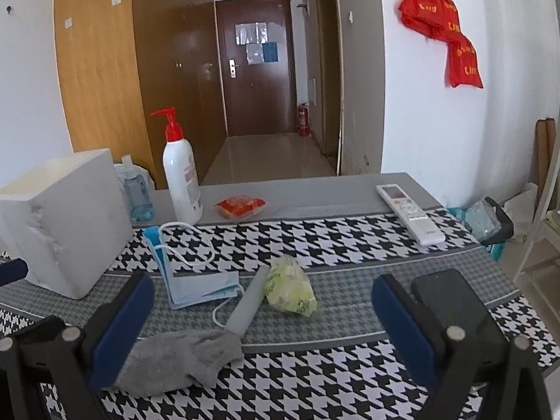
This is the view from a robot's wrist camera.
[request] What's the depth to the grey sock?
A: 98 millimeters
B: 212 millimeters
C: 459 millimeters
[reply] B
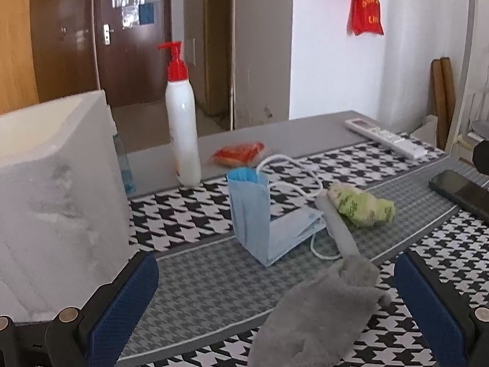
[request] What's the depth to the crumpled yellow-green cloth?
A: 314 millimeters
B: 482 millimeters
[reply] A
